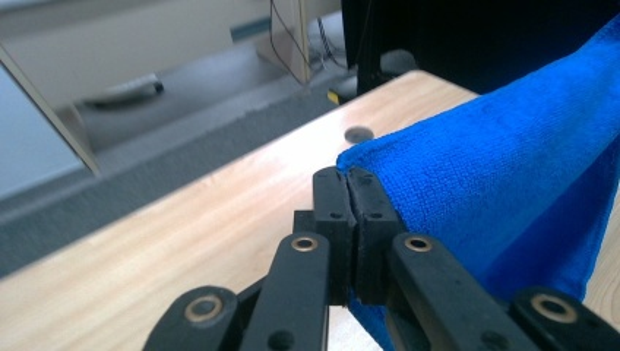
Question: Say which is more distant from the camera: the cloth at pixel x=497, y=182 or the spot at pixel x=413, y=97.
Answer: The spot at pixel x=413, y=97.

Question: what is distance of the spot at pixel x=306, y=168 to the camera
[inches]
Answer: 19.2 inches.

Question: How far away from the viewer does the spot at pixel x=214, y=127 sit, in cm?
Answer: 155.1 centimetres.

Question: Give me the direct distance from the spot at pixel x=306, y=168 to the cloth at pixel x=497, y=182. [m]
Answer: 0.371 metres.

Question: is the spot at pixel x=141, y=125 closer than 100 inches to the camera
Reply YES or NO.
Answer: YES.

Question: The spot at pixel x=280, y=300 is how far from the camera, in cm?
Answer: 5.5 centimetres.

